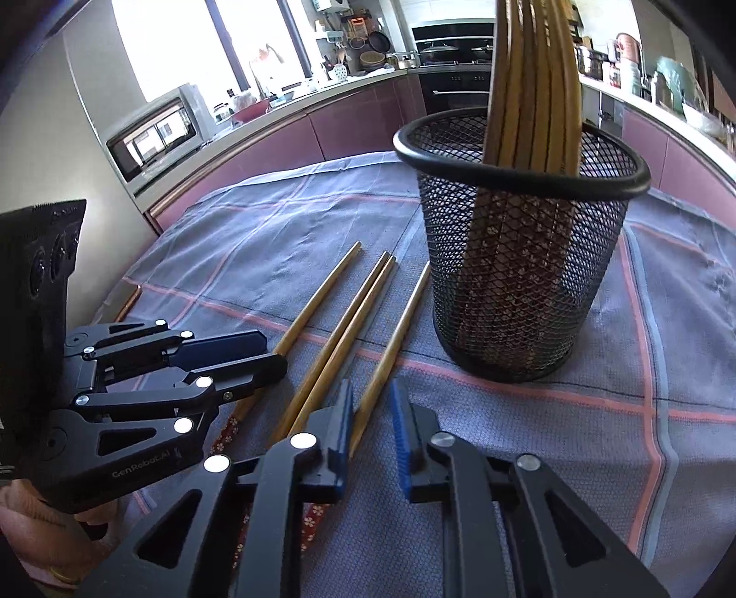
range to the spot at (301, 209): 26.3 cm.
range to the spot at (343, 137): 109.4 cm.
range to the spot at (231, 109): 101.5 cm.
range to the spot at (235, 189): 36.0 cm.
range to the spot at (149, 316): 22.9 cm.
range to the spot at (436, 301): 12.5 cm.
